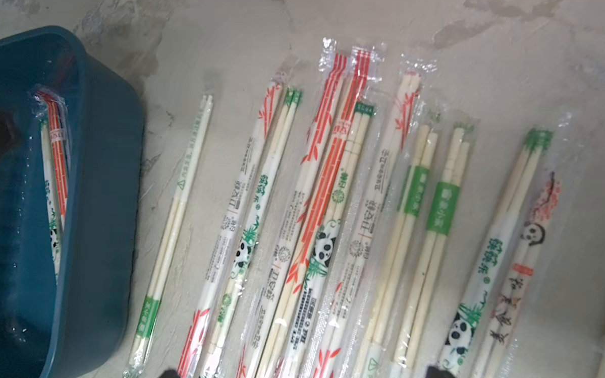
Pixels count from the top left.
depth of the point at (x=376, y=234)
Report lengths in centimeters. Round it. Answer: 21cm from the camera.
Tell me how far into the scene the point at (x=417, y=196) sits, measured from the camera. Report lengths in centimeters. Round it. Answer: The camera is 20cm from the point at (x=417, y=196).
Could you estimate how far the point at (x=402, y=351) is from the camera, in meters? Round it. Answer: 0.19m.
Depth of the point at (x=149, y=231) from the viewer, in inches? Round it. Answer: Estimated at 11in.
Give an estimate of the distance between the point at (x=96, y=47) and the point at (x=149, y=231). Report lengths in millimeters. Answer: It's about 183mm.
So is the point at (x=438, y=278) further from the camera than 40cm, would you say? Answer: no
